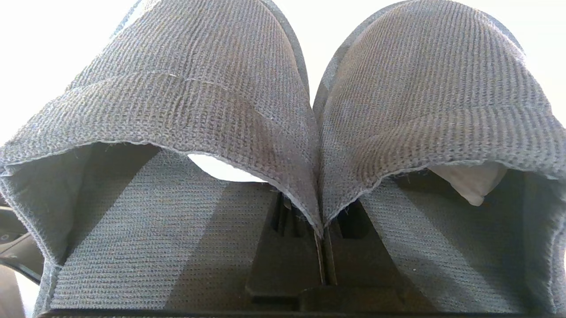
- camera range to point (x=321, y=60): 39 centimeters
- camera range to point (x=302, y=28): 38 centimeters
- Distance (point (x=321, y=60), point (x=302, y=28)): 5 centimeters
